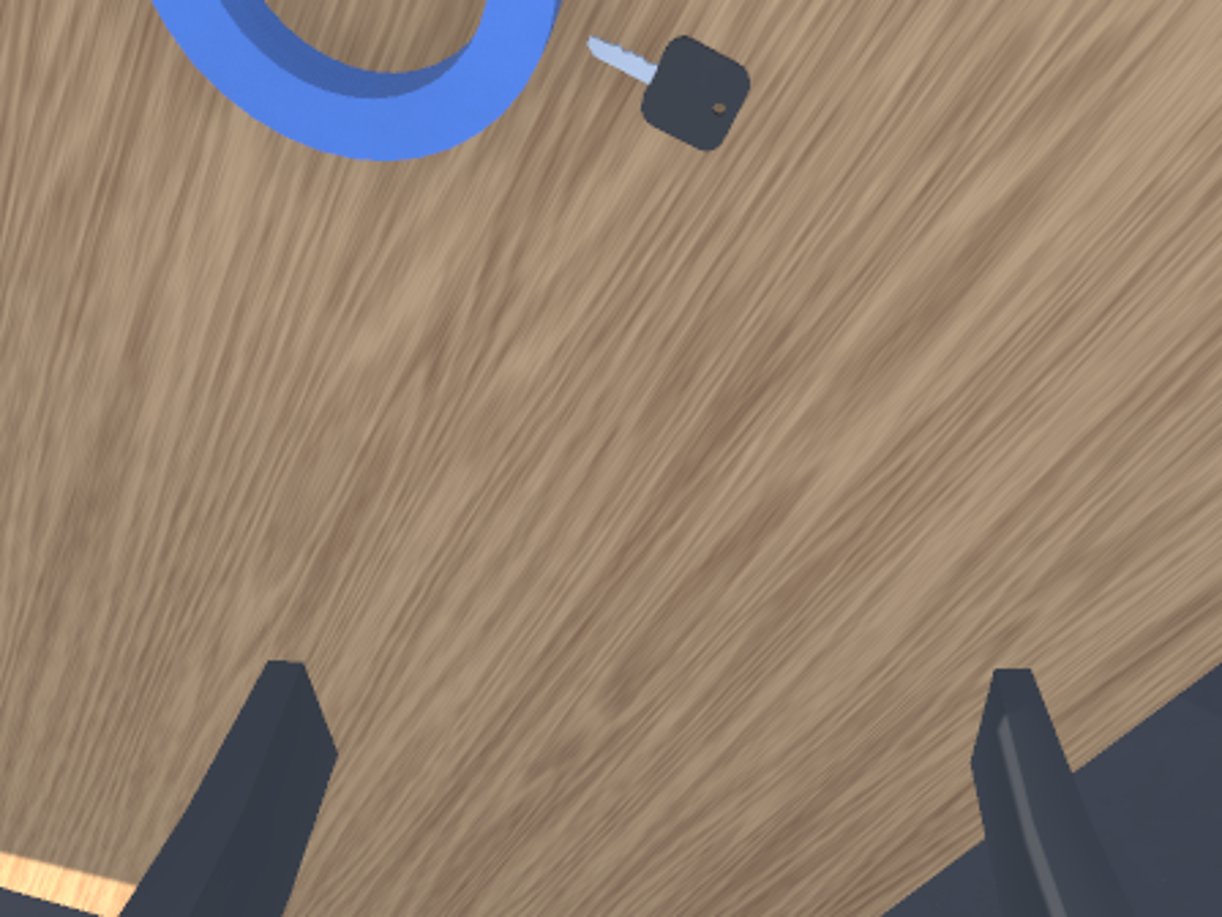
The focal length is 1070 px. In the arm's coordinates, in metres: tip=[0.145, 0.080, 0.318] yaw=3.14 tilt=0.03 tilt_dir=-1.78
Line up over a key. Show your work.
Key: at (683, 88)
Where the gripper would land: (689, 126)
Error right in the image ≈ -0.002 m
Error up in the image ≈ 0.011 m
Image right, in the arm's axes = (cos(yaw), sin(yaw)) = (cos(3.14), sin(3.14)) = (-1.000, 0.002)
Image up, in the arm's axes = (-sin(yaw), cos(yaw)) = (-0.002, -1.000)
Move = error right × image right + error up × image up = -0.002 × (-1.000, 0.002) + 0.011 × (-0.002, -1.000) = (0.002, -0.011) m
Goal = tip + move = (0.145, 0.080) + (0.002, -0.011) = (0.147, 0.069) m
Length of the move = √(0.002² + (-0.011)²) = 0.011 m
Already lined up (within 0.02 m)? 0.011 < 0.02, so yes
